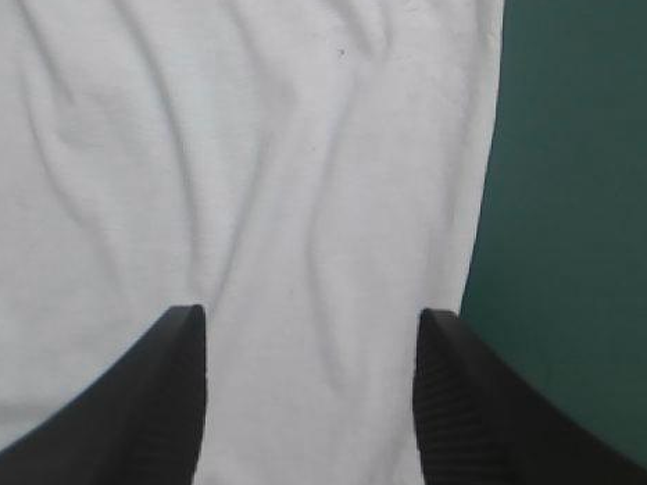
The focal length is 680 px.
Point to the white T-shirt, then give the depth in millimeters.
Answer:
(208, 125), 350 millimeters

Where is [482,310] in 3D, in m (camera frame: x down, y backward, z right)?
(0.031, -0.330, 0.074)

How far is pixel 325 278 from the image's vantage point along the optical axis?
340 mm

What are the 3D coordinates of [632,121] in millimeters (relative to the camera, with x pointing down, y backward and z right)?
(-56, -321, 143)

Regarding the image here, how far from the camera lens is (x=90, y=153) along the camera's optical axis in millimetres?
359

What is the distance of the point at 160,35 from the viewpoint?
35.5cm

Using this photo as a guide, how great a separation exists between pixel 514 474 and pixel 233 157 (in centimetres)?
28.8

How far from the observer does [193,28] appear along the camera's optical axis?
0.352 meters

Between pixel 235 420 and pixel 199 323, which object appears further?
pixel 235 420

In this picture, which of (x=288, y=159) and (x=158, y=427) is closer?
(x=158, y=427)

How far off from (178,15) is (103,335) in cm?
17.2

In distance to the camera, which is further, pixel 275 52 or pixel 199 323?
pixel 275 52

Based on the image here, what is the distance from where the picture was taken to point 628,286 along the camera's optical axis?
1.053ft

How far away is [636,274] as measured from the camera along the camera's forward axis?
0.321 m

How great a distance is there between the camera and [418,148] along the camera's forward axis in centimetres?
33.5

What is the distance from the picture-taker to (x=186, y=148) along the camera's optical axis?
1.153 ft

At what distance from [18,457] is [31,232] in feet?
1.034

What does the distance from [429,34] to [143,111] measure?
153mm
